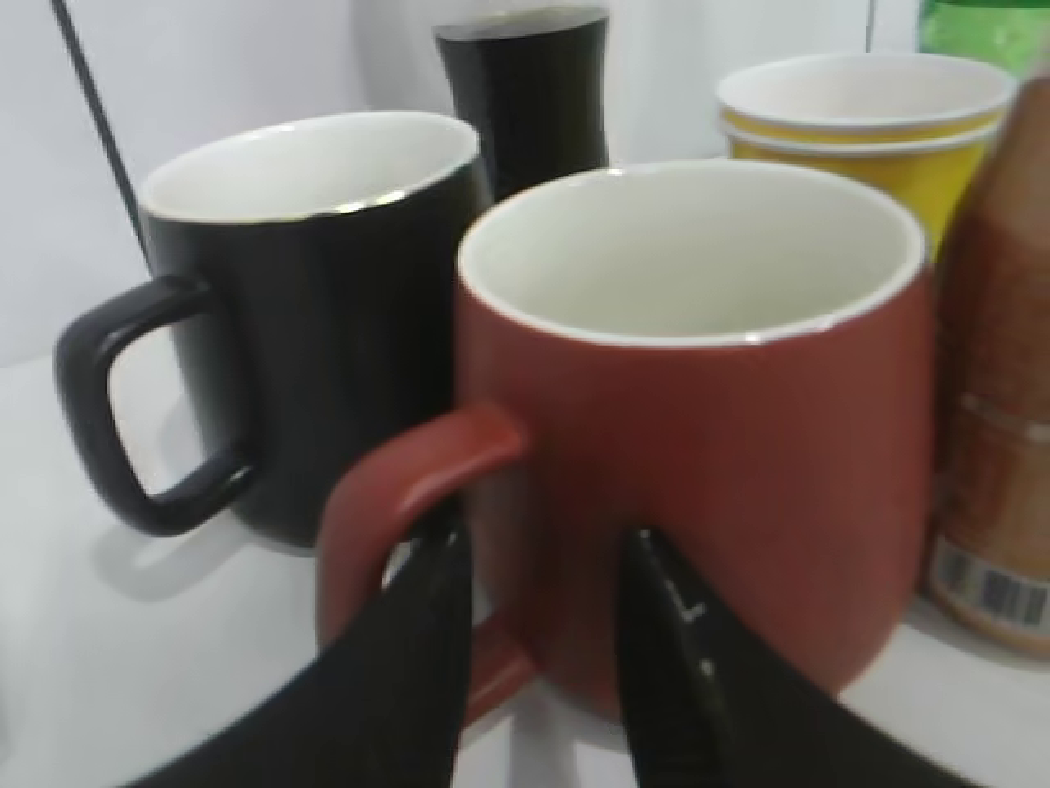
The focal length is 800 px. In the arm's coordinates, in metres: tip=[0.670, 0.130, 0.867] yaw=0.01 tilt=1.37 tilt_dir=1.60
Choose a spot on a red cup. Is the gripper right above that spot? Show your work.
Red cup: pixel (706, 444)
Where the gripper would land: (563, 770)
Gap right in the picture ≈ 0.025 m
Gap up in the picture ≈ 0.005 m
Picture right, in the arm's axes = (cos(yaw), sin(yaw)) = (cos(0.01), sin(0.01)) = (1.000, 0.010)
Picture up, in the arm's axes = (-sin(yaw), cos(yaw)) = (-0.010, 1.000)
Move = gap right × picture right + gap up × picture up = 0.025 × (1.000, 0.010) + 0.005 × (-0.010, 1.000) = (0.025, 0.005) m
Goal = tip + move = (0.670, 0.130) + (0.025, 0.005) = (0.695, 0.135) m
Distance to move = √(0.025² + 0.005²) = 0.025 m
Lined up (within 0.02 m)? 0.025 ≥ 0.02, so no
